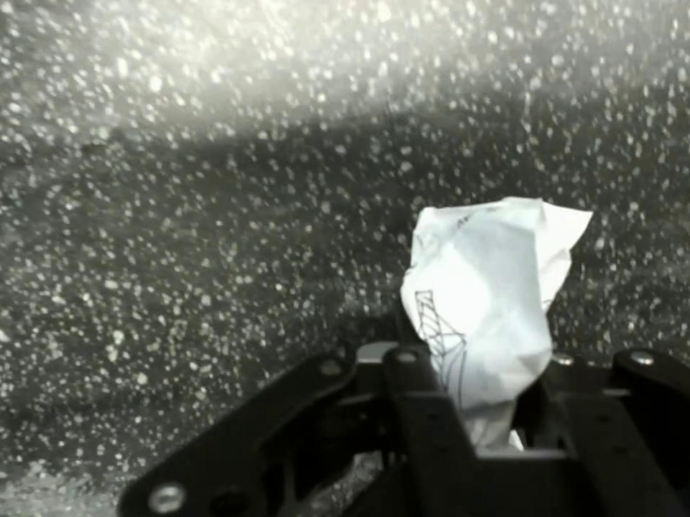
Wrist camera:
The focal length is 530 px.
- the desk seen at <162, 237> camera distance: 16.8 centimeters
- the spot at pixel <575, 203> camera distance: 16.5 centimeters
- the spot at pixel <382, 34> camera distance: 15.1 centimeters
